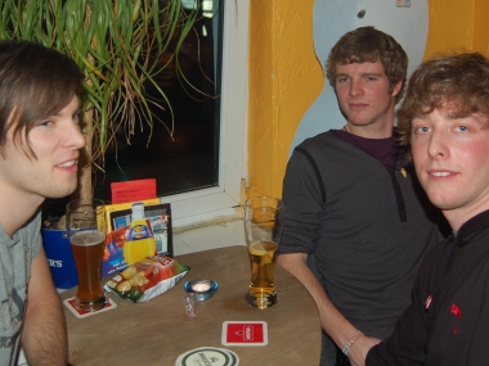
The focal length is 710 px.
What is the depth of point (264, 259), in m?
1.519
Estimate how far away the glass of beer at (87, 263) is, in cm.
153.1
